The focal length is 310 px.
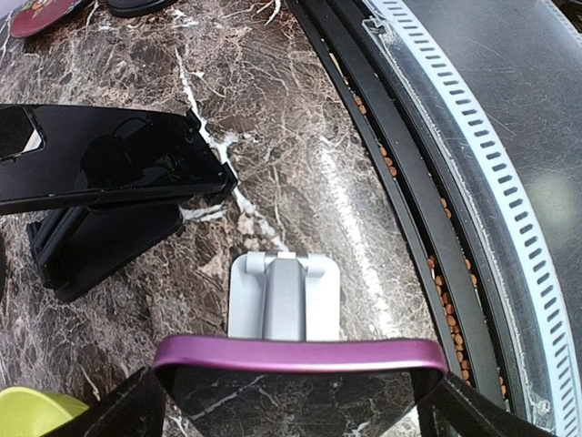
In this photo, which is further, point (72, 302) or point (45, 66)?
point (45, 66)

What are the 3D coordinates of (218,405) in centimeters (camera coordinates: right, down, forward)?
(-1.8, 5.0, 7.3)

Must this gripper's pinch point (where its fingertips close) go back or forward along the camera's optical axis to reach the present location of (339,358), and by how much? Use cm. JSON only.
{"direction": "back", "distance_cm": 3.3}

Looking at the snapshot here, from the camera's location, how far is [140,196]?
0.461 ft

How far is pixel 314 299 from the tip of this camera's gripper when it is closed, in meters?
0.089

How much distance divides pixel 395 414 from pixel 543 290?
0.202 metres

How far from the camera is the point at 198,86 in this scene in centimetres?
23.5

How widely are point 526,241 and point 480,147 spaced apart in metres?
0.086

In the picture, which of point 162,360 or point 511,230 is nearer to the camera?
point 162,360

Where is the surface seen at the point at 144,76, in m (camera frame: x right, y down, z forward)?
(-0.125, -0.128, 0.240)

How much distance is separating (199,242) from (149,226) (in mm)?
36

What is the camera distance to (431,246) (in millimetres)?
198

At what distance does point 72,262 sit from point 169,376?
0.570 ft

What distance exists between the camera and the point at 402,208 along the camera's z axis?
8.04 inches

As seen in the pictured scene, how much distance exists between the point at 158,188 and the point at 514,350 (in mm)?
260

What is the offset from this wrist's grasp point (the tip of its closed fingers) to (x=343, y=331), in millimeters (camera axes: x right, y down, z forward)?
(35, 15, 90)

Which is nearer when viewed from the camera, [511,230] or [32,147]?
[32,147]

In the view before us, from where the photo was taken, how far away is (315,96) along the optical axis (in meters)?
0.231

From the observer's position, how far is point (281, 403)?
2.78 inches

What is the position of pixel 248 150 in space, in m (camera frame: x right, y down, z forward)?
(-0.024, -0.049, 0.217)

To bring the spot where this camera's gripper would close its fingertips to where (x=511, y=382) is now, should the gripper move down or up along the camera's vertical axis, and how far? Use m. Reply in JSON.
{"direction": "down", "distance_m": 0.066}

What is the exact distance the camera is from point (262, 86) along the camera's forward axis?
0.233 meters

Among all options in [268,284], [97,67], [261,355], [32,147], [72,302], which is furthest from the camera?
[97,67]

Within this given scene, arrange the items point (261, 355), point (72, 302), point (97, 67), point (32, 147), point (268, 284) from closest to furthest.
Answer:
point (261, 355) → point (32, 147) → point (268, 284) → point (72, 302) → point (97, 67)

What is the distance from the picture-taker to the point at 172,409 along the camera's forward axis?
0.168 meters

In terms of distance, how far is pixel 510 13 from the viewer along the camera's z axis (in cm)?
27.9

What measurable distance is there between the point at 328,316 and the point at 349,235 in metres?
0.054
